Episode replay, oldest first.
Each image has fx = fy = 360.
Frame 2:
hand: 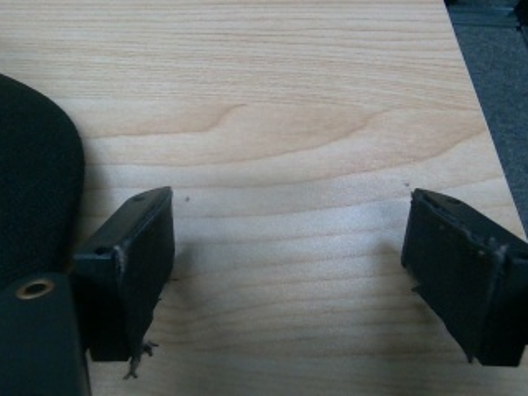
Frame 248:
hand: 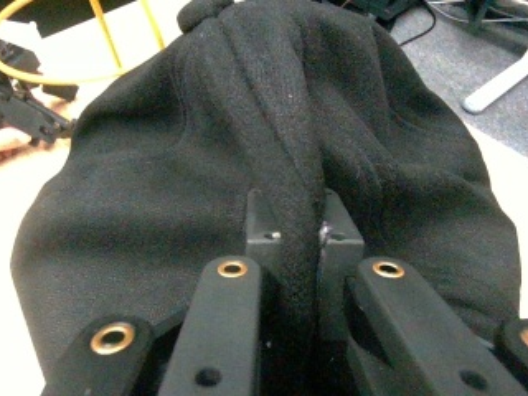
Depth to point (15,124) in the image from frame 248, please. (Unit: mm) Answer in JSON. {"answer_mm": 373}
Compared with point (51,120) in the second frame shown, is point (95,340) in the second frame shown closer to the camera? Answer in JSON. {"answer": true}
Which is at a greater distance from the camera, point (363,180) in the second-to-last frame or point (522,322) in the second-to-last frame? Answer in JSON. {"answer": "point (363,180) in the second-to-last frame"}
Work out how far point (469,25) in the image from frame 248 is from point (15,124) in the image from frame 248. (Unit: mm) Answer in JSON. {"answer_mm": 1939}
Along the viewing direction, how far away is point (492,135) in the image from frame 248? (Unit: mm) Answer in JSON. {"answer_mm": 1279}
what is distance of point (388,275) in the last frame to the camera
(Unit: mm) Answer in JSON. {"answer_mm": 74}
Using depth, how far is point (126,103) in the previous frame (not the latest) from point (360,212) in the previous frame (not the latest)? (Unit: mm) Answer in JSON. {"answer_mm": 96}
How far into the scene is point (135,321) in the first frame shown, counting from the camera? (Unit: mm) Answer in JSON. {"answer_mm": 69}
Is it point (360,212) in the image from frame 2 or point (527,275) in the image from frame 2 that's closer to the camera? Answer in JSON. {"answer": "point (527,275) in the image from frame 2"}
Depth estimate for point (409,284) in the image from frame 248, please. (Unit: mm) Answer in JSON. {"answer_mm": 71}
